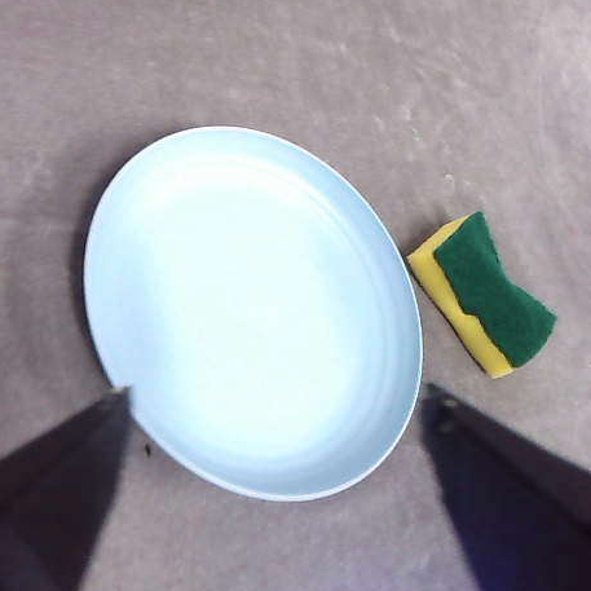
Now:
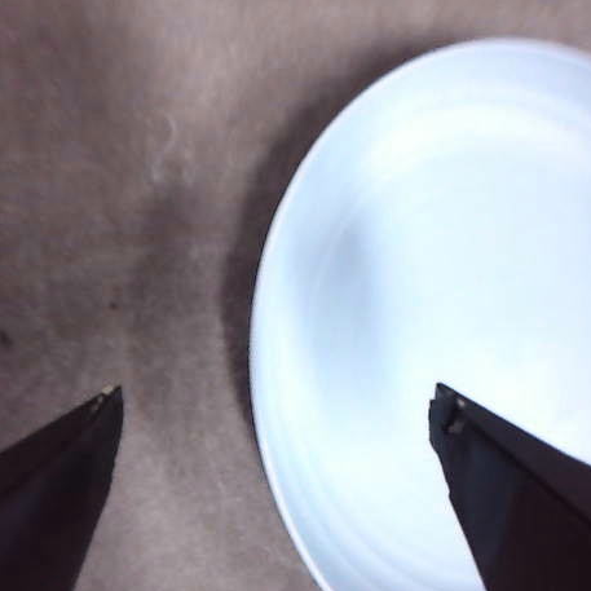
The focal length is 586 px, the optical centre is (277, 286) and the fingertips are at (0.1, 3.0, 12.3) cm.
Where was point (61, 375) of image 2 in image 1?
out of view
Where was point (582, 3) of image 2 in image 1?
[299, 124]
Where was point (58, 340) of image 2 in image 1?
out of view
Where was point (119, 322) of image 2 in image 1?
out of view
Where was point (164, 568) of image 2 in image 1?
[21, 419]
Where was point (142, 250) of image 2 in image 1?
[16, 223]
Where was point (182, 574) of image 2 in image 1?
[34, 425]
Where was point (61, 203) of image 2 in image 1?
out of view
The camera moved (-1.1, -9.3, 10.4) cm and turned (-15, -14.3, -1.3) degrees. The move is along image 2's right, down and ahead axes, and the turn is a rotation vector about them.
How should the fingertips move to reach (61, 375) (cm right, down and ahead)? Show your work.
In image 1: out of view, so can't triangulate
Depth: about 16.0 cm
Right of the camera = (x - centre x) * depth / focal length = (61 - 277) * 16.0 / 586 = -5.9 cm
Down from the camera = (y - centre y) * depth / focal length = (375 - 286) * 16.0 / 586 = 2.4 cm
From the fingertips = (right, down, depth) - fingertips = (-5.9, 2.4, 16.0) - (0.1, 3.0, 12.3) = (-6.0, -0.6, 3.7) cm
Between the fingers? no
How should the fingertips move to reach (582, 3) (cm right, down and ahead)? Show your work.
In image 1: (299, 124)
Lens distortion: small
Corrected for the turn = (299, 124) rotated by (15, 14.3, 1.3) degrees = (469, -69)
Disparity in x = 469 - 582 = -113 px
Pixels from centre = 469 - 277 = 192 px
Depth = (focal length * move right - pixels from centre * move ahead) / disparity = (586 * (-1.1) - 192 * 10.4) / (-113) = (-644.6 - 1996.8) / (-113) = -2641.4 / (-113) = 23.4 cm
Right of the camera = (x - centre x) * depth / focal length = (582 - 277) * 23.4 / 586 = 12.2 cm
Down from the camera = (y - centre y) * depth / focal length = (3 - 286) * 23.4 / 586 = -11.3 cm
From the fingertips = (right, down, depth) - fingertips = (12.2, -11.3, 23.4) - (0.1, 3.0, 12.3) = (12.1, -14.3, 11.1) cm
Between the fingers? no
